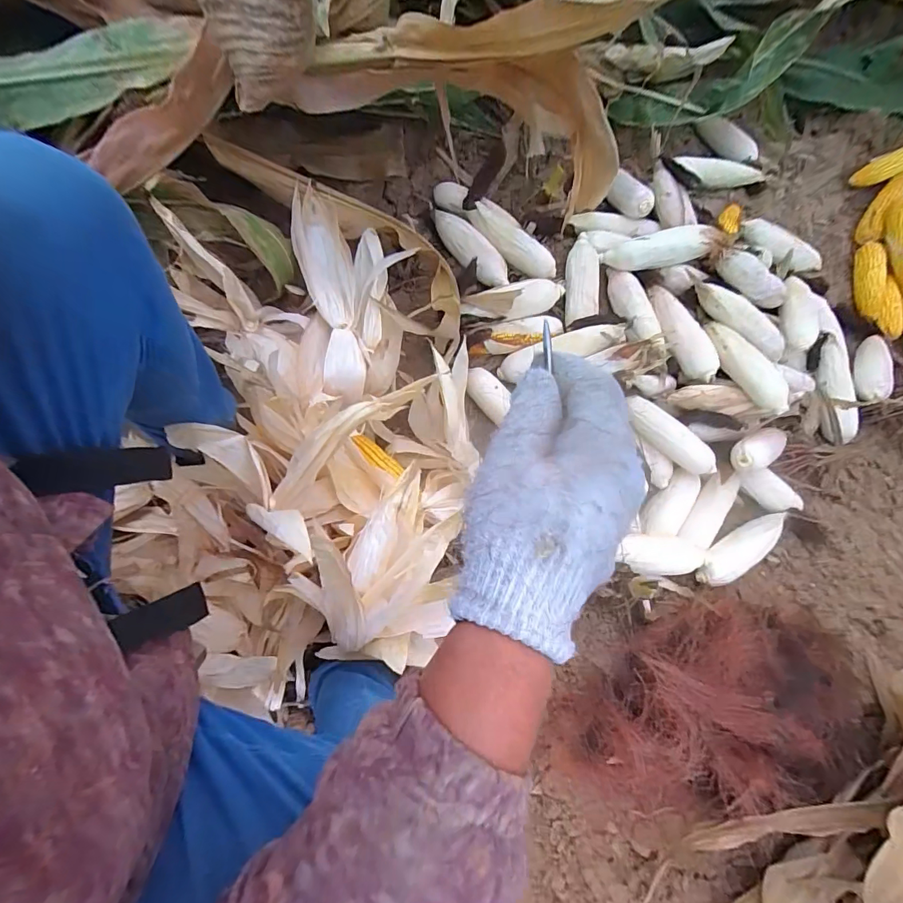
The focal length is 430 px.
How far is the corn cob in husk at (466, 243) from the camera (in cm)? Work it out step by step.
Edges: (433, 210), (508, 284)
True span ≈ 19.7 cm
Apparent span = √((508 − 433)² + (284 − 210)²) = 105 px
Depth = focal length × true span / apparent span = 430 × 19.7 / 105 = 80.7 cm
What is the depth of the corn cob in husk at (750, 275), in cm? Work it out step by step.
Edges: (721, 255), (783, 301)
True span ≈ 14.7 cm
Apparent span = √((783 − 721)² + (301 − 255)²) = 77 px
Depth = focal length × true span / apparent span = 430 × 14.7 / 77 = 82.1 cm
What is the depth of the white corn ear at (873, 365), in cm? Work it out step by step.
Edges: (871, 335), (875, 402)
True span ≈ 13.7 cm
Apparent span = √((875 − 871)² + (402 − 335)²) = 67 px
Depth = focal length × true span / apparent span = 430 × 13.7 / 67 = 87.9 cm
